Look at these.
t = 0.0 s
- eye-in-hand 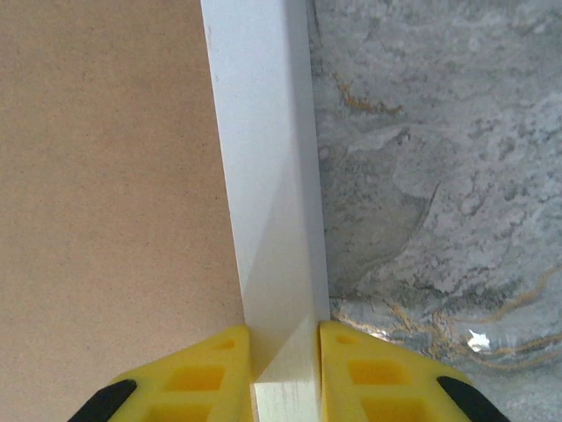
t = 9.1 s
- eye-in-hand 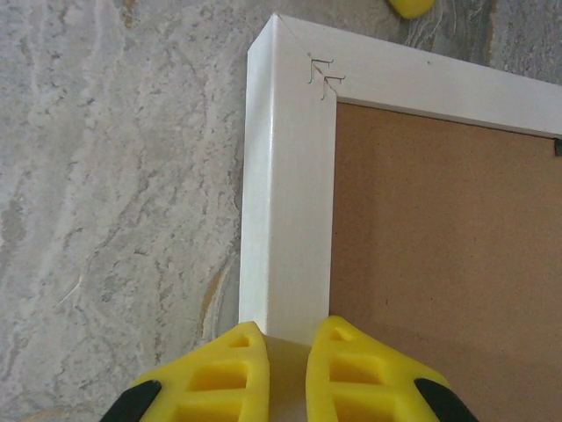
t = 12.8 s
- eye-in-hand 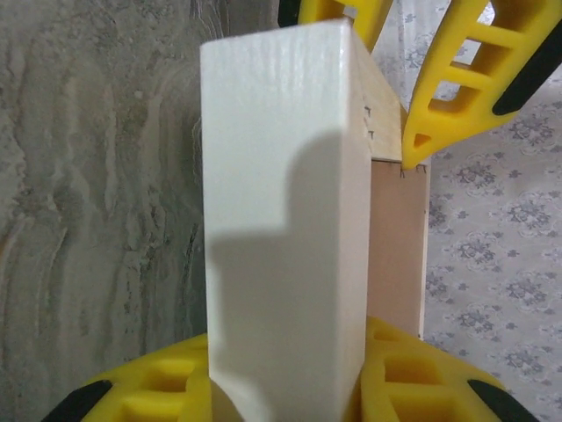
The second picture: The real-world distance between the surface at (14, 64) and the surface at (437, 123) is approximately twelve centimetres.
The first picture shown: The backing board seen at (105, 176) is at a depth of twelve centimetres.
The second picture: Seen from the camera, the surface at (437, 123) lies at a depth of eleven centimetres.
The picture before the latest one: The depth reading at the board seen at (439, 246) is twelve centimetres.
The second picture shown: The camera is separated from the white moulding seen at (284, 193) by nine centimetres.
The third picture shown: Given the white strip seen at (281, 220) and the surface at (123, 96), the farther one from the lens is the surface at (123, 96).
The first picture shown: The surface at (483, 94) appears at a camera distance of eight centimetres.
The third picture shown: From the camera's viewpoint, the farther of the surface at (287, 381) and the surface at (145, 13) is the surface at (145, 13).
